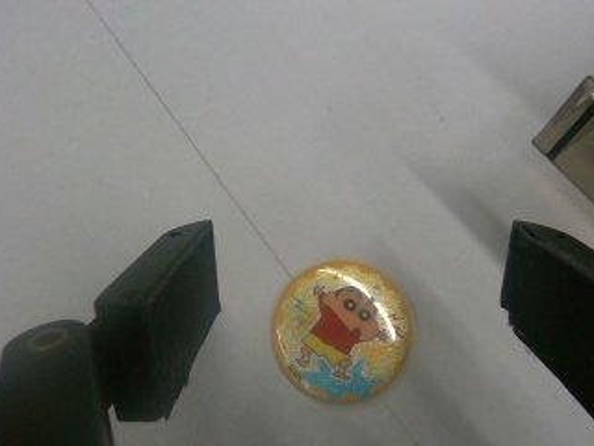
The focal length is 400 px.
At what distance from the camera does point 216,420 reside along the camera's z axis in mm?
124

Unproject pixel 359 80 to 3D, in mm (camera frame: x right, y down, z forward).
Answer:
(26, -60, 168)

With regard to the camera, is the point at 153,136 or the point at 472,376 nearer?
the point at 472,376

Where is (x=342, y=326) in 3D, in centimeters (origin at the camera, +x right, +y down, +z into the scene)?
(1.4, 3.2, 12.5)

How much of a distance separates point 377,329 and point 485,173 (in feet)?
0.24

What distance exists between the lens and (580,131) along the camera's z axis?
0.322ft

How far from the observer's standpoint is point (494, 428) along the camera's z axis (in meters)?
0.12

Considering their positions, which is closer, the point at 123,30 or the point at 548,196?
the point at 548,196

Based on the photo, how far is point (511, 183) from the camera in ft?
0.48

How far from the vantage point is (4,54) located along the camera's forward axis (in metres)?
0.18

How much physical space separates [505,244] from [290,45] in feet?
0.40

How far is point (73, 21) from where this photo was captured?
0.19 metres

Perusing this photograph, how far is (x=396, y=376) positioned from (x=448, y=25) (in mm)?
153

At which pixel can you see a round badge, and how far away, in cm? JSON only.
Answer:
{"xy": [344, 331], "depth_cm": 12.5}

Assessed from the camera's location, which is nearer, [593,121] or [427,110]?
[593,121]

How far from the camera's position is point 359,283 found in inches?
5.10

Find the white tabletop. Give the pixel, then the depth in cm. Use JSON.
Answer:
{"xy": [116, 140], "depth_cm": 16.3}

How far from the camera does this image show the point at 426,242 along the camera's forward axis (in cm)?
14.0

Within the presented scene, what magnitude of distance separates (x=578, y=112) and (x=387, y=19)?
11.1 centimetres
